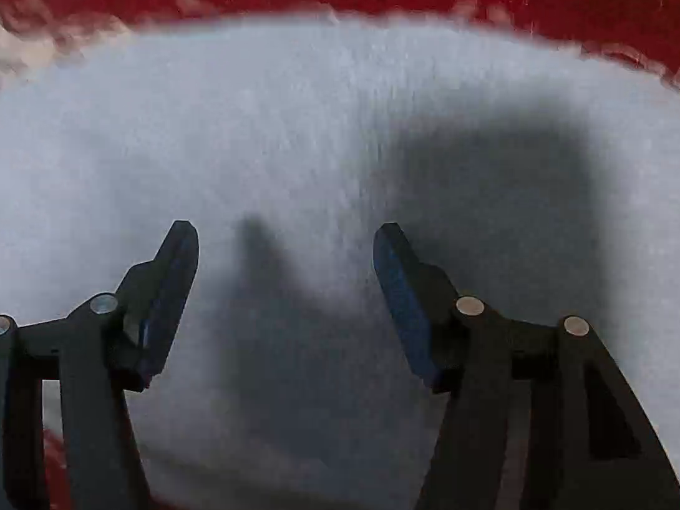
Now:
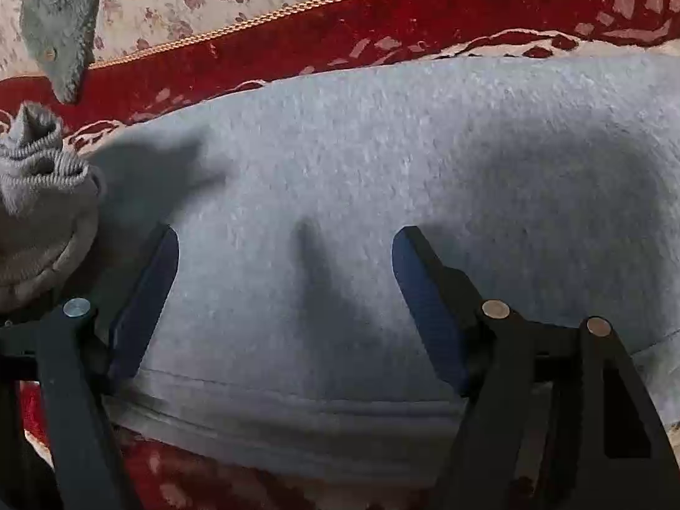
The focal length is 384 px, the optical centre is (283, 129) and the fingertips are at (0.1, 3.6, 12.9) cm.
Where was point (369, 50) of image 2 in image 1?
[469, 15]
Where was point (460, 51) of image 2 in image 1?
[562, 49]
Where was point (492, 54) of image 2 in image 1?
[592, 65]
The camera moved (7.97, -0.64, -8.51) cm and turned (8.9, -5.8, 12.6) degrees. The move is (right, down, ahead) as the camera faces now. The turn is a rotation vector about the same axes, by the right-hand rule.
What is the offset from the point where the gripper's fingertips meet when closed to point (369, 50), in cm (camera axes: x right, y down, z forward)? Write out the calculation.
Same point in image 1: (469, 15)
Lens distortion: too large to triangulate
Estimated depth ~ 34.4 cm
Right of the camera ~ 8.0 cm
Down from the camera ~ -7.4 cm
From the fingertips = (right, down, depth) - fingertips = (8.0, -7.4, 34.4) - (0.1, 3.6, 12.9) = (7.9, -11.0, 21.5) cm
Between the fingers? no
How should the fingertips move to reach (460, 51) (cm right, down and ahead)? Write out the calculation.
Same point in image 1: (562, 49)
Lens distortion: too large to triangulate
Estimated depth ~ 29.9 cm
Right of the camera ~ 15.1 cm
Down from the camera ~ -6.7 cm
From the fingertips = (right, down, depth) - fingertips = (15.1, -6.7, 29.9) - (0.1, 3.6, 12.9) = (15.0, -10.3, 17.0) cm
Between the fingers? no
